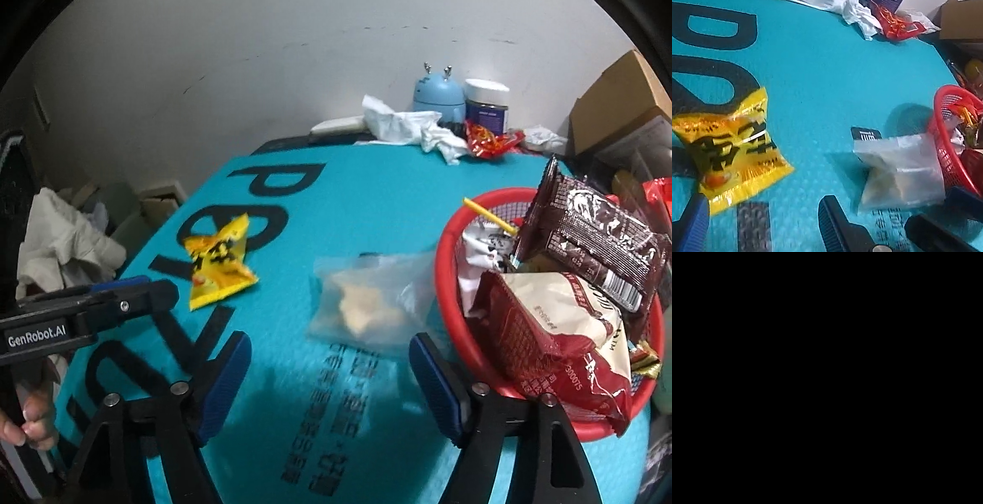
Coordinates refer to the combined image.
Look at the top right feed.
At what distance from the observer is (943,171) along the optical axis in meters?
0.227

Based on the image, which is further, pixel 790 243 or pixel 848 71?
pixel 848 71

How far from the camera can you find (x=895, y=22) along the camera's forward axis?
1.364 feet

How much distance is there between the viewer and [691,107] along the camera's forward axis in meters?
0.195

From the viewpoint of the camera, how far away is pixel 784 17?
0.332 metres

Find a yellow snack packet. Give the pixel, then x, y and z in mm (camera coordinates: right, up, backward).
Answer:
(729,152), at (-57, -16, -149)

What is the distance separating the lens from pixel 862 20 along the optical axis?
38.1 centimetres

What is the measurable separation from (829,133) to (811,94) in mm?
46

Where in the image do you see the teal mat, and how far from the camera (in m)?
(806, 80), 0.274 m

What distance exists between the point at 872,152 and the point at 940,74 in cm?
29.9

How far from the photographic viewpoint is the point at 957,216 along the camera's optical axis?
26.7cm

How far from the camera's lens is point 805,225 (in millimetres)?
184

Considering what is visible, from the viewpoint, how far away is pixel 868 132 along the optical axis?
10.69 inches

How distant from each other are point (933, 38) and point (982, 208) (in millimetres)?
450

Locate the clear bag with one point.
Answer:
[900,174]

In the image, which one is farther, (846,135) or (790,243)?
(846,135)

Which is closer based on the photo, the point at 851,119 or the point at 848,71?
the point at 851,119

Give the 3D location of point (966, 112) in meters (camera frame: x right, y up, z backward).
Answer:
(0.174, 0.018, -0.300)

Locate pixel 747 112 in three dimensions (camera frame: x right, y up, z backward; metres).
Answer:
(-0.052, 0.009, -0.169)
